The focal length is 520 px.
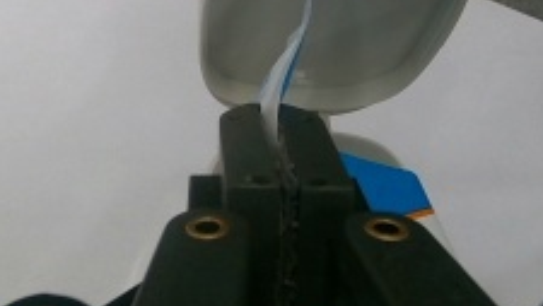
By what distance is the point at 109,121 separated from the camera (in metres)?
0.292

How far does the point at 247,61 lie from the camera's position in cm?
17.0

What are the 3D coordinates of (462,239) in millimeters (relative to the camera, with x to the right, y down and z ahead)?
(104, 48, 296)

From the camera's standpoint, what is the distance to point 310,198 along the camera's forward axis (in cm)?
8.9

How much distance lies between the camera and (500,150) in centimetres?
33.1

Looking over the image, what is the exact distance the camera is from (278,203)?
3.51 inches

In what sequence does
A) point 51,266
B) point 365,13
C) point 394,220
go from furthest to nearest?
1. point 51,266
2. point 365,13
3. point 394,220

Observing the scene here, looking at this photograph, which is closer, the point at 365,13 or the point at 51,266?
the point at 365,13

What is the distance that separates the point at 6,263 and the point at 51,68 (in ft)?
0.392

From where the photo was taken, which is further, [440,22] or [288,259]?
[440,22]

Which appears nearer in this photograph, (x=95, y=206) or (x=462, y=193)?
(x=95, y=206)

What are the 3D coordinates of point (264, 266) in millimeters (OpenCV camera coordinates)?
(-1, 20, 90)

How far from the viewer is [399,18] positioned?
6.39 inches

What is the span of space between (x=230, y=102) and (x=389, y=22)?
57 mm

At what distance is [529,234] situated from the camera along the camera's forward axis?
0.306 meters

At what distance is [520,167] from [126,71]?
0.244 m

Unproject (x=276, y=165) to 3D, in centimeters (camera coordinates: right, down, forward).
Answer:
(0.1, 0.2, 9.7)

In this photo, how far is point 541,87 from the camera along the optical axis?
360 mm

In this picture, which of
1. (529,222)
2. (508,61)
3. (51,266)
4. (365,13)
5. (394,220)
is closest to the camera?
(394,220)

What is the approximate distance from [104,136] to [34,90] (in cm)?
5.2

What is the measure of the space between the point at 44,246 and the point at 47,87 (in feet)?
0.319

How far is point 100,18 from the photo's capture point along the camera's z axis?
326mm

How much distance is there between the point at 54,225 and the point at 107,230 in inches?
1.07
